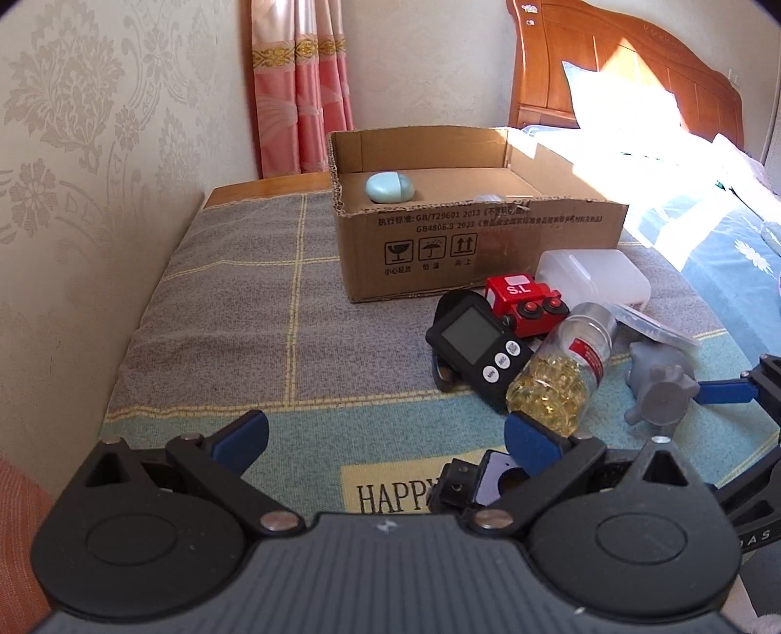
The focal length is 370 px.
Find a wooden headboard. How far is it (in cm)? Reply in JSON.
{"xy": [541, 104], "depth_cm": 112.5}
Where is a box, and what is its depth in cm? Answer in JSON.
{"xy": [440, 241], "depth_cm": 25.0}
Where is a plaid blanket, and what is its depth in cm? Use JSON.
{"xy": [250, 320], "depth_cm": 26.5}
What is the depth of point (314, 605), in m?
0.04
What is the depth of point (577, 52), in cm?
98.9
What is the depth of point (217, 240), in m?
0.34
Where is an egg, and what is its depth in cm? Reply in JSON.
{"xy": [386, 186], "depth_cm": 35.3}
